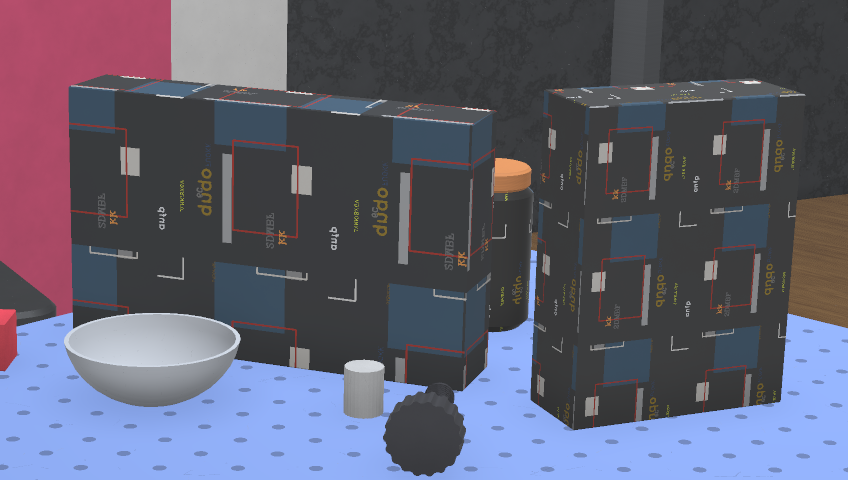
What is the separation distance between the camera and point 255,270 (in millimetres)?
1328

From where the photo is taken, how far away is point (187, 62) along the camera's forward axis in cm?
372.6

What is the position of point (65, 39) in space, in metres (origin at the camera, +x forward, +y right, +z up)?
(3.130, -0.589, 0.329)

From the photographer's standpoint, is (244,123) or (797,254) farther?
(797,254)

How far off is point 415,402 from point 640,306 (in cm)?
18.0

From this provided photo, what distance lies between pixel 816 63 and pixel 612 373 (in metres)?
3.636

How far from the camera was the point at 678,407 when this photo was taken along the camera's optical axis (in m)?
1.262

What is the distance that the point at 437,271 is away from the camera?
1.283 metres

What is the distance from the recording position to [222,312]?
1345 mm

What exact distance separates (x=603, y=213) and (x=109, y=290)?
0.383m

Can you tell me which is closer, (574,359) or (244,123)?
(574,359)

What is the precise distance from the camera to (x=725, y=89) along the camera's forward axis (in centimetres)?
124.9

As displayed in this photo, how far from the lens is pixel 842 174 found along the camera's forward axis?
4862mm

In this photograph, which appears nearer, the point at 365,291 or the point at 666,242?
the point at 666,242

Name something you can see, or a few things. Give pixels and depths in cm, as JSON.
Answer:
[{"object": "bolt", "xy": [425, 431], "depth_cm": 114.1}, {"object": "bowl", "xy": [152, 348], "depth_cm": 131.6}]

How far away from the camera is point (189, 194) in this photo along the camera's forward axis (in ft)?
4.367

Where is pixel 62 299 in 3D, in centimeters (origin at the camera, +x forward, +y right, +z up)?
(323.1, -61.3, -10.1)

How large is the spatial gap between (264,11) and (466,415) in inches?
105.85
